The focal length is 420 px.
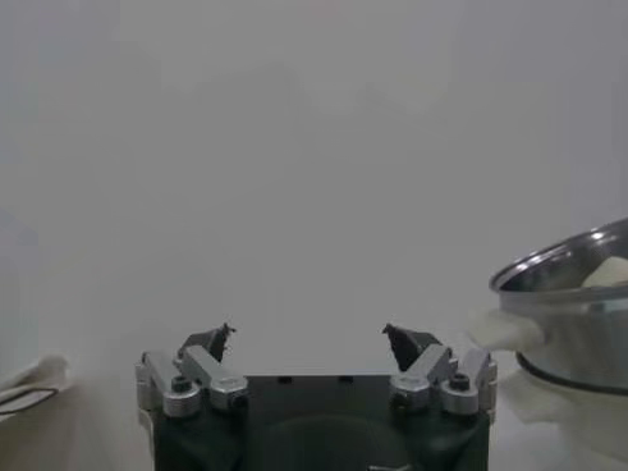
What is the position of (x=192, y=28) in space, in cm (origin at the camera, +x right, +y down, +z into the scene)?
(-19.2, -32.6, 65.1)

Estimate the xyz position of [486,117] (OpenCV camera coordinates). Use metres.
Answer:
(0.263, -0.180, 0.658)

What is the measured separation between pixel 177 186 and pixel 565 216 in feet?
1.976

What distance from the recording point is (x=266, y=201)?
25.71 inches

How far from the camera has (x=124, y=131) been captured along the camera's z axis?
25.78 inches

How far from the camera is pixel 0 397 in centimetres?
56.8

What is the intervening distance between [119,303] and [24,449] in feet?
0.951

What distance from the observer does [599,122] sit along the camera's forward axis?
2.174 feet

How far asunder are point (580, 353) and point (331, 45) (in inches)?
21.11

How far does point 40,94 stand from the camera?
658 millimetres

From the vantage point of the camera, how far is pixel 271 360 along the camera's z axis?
65.9 cm

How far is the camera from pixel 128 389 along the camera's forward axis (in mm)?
653

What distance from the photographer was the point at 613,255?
0.468 metres

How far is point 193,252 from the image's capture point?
0.654m

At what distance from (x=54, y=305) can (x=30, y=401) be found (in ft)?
0.552

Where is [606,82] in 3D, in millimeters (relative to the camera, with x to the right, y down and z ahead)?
(442, -231, 662)

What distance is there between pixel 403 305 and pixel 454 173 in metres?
0.216

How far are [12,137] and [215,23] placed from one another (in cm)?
38.5
